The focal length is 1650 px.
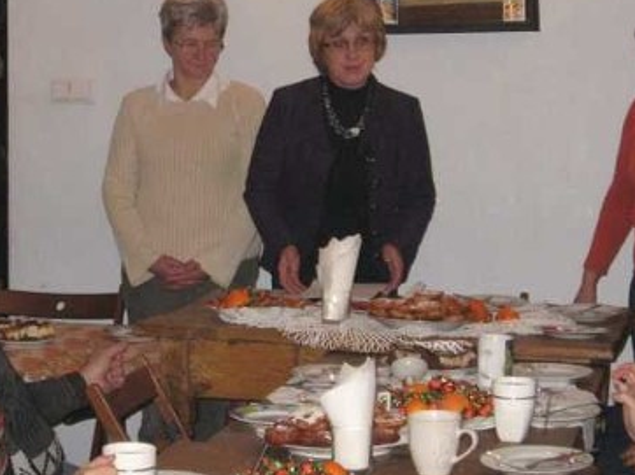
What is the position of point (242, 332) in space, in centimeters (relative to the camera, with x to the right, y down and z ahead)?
(-19, 24, 420)

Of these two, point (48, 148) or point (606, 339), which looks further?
point (48, 148)

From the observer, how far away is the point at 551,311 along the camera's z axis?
4625 mm

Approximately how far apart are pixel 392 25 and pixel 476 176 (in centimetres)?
64

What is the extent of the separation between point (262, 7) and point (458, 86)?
2.67 ft

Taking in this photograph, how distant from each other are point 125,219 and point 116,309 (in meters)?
0.43

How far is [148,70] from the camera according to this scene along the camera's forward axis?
639 cm

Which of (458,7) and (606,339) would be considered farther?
(458,7)

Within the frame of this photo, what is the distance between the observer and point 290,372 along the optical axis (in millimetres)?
4153

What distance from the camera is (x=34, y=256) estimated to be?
655 centimetres

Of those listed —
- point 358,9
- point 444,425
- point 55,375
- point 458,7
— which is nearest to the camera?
point 444,425

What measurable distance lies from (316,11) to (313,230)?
0.68 metres

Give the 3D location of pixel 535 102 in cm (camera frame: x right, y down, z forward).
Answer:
(80, -50, 604)

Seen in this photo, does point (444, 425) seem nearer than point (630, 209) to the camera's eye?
Yes

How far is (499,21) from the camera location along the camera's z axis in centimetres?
599

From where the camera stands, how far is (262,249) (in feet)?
18.4

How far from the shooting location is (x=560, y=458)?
2927 millimetres

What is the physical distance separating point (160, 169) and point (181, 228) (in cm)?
21

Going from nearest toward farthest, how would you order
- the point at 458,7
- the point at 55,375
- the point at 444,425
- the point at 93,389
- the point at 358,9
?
1. the point at 444,425
2. the point at 93,389
3. the point at 55,375
4. the point at 358,9
5. the point at 458,7

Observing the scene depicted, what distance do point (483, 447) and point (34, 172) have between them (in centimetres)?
378

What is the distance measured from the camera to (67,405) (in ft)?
11.8

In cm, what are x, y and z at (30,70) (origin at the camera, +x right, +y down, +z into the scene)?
(-114, -66, 648)

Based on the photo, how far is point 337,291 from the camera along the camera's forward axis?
4244 millimetres
